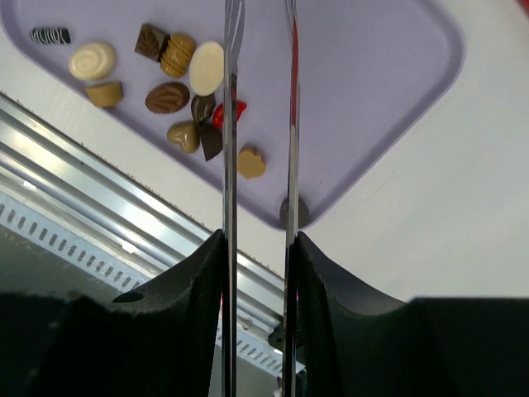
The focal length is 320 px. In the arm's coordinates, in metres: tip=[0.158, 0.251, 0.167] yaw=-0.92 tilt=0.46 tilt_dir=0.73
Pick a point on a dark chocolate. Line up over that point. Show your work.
Dark chocolate: pixel (41, 35)
Spot straight below the gripper: (269, 149)
Gap right in the picture ≈ -0.177 m
Gap up in the picture ≈ 0.089 m
Picture right, in the arm's axes = (cos(yaw), sin(yaw)) = (cos(-0.92), sin(-0.92)) = (0.606, -0.796)
Picture up, in the arm's axes = (-sin(yaw), cos(yaw)) = (0.796, 0.606)
Move = gap right × picture right + gap up × picture up = -0.177 × (0.606, -0.796) + 0.089 × (0.796, 0.606) = (-0.036, 0.195) m
Target = tip + move = (0.158, 0.251) + (-0.036, 0.195) = (0.122, 0.446) m
Distance to move = √((-0.036)² + 0.195²) = 0.198 m
Already lined up (within 0.02 m)? 0.198 ≥ 0.02, so no
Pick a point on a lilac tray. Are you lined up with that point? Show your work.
Lilac tray: pixel (378, 59)
Spot straight below the gripper: (269, 149)
Gap right in the picture ≈ 0.085 m
Gap up in the picture ≈ 0.075 m
Picture right, in the arm's axes = (cos(yaw), sin(yaw)) = (cos(-0.92), sin(-0.92)) = (0.606, -0.796)
Picture up, in the arm's axes = (-sin(yaw), cos(yaw)) = (0.796, 0.606)
Move = gap right × picture right + gap up × picture up = 0.085 × (0.606, -0.796) + 0.075 × (0.796, 0.606) = (0.111, -0.022) m
Target = tip + move = (0.158, 0.251) + (0.111, -0.022) = (0.269, 0.229) m
Distance to move = √(0.111² + (-0.022)²) = 0.113 m
Lined up (within 0.02 m)? 0.113 ≥ 0.02, so no
